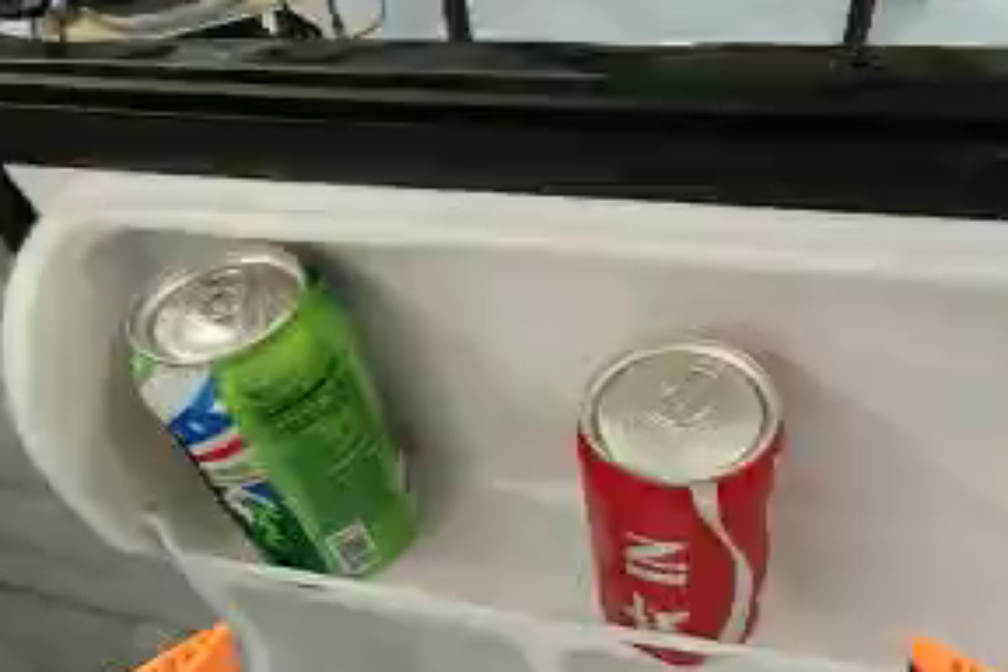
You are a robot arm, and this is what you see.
larger by longest dimension, the red can near (680,512) vs the green can near (278,418) - The green can.
the green can near (278,418) distance to camera - 24.6cm.
the red can near (680,512) real width - 5.0cm.
